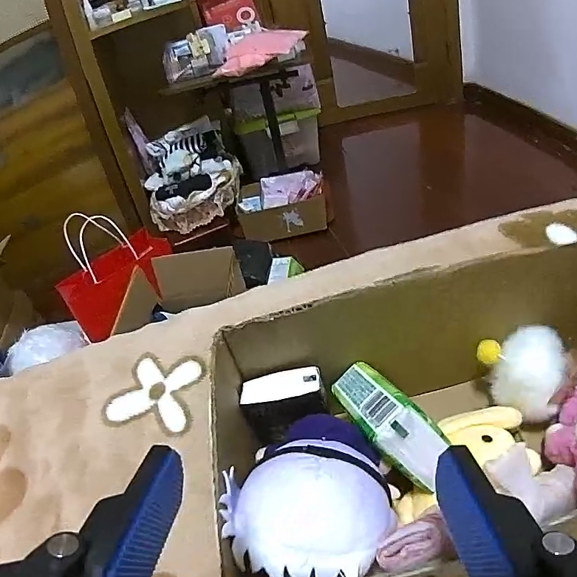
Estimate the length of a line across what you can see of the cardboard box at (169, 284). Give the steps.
Actual span ≈ 21.7 cm
Opposite edges: (122, 301), (237, 262)
Span in pixels = √((237 − 122)² + (301 − 262)²) = 121 px
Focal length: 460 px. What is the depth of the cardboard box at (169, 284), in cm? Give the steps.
Depth = focal length × actual span / span in pixels = 460 × 21.7 / 121 = 82.5 cm
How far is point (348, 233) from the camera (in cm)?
128.9
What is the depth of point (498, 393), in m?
0.274
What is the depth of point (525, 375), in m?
0.254
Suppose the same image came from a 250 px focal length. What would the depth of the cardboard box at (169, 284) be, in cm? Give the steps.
Depth = focal length × actual span / span in pixels = 250 × 21.7 / 121 = 44.8 cm
